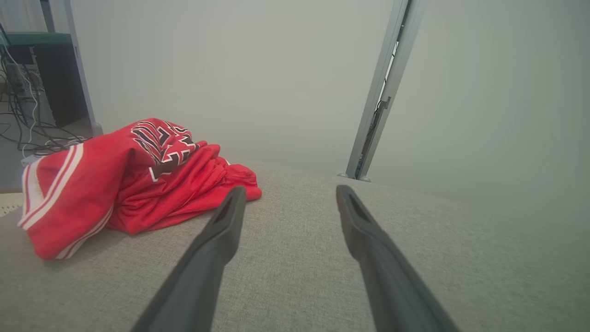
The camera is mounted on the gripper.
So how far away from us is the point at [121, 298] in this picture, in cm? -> ~19.0 cm.
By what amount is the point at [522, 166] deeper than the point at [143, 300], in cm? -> ~43.3 cm.
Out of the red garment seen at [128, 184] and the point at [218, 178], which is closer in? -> The red garment seen at [128, 184].
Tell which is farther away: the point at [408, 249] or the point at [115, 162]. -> The point at [408, 249].
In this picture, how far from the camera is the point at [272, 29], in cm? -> ~59.0 cm.
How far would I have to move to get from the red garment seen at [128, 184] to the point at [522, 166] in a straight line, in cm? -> ~91.7 cm.
